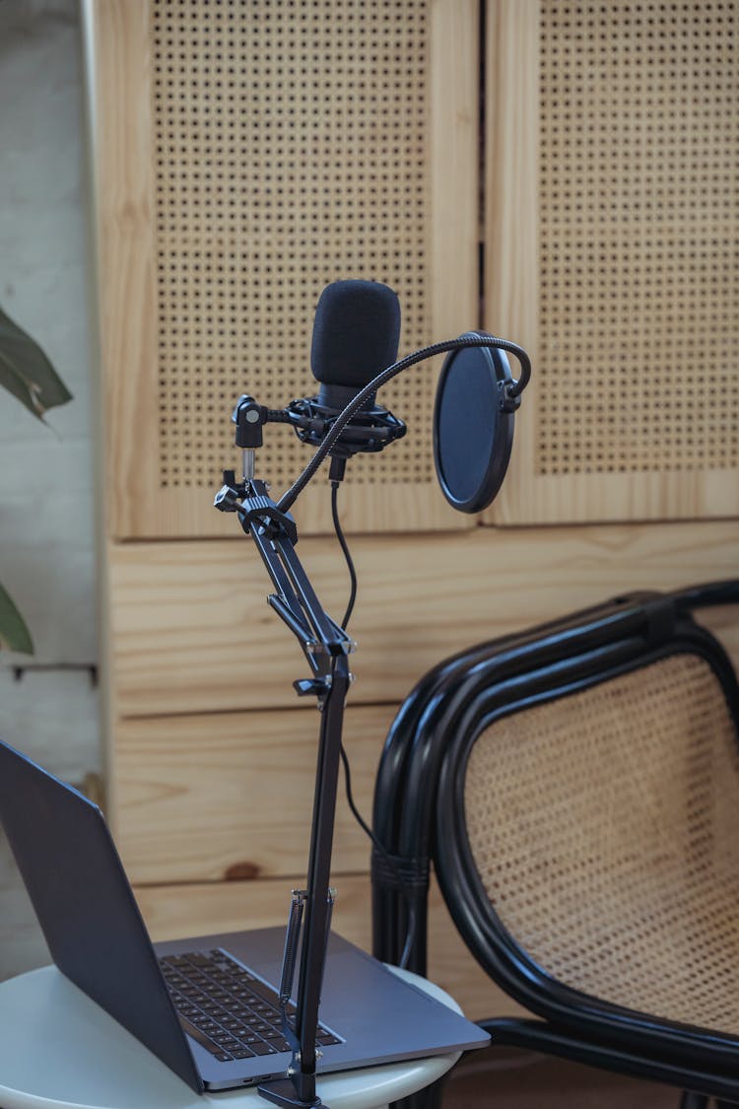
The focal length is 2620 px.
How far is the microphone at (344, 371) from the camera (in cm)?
215.7
